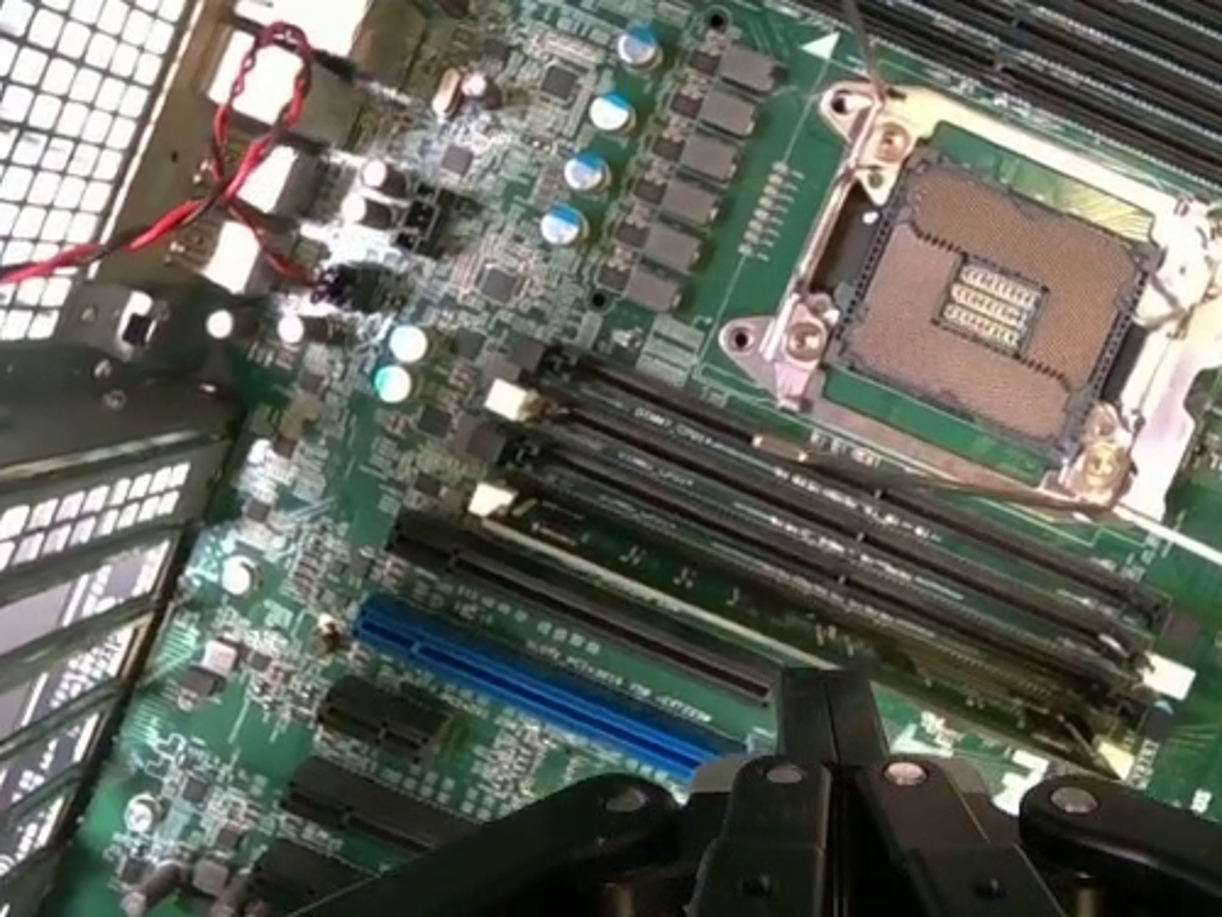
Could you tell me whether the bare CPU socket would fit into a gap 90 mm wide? yes
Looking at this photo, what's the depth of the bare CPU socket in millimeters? approx. 213 mm
